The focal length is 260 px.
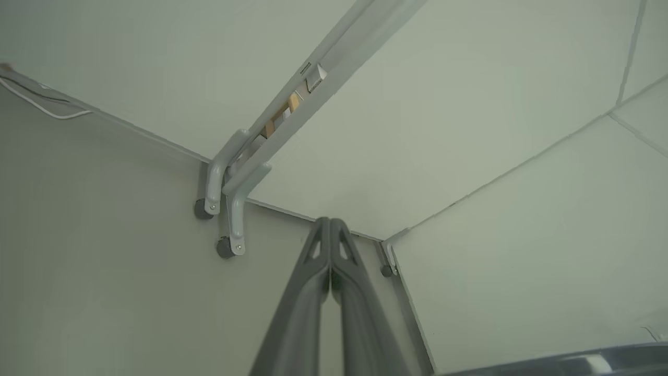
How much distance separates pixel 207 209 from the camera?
59.5 cm

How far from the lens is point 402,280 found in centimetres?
110.8

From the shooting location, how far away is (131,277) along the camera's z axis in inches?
17.30

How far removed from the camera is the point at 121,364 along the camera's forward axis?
36.6 cm

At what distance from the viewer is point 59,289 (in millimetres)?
357
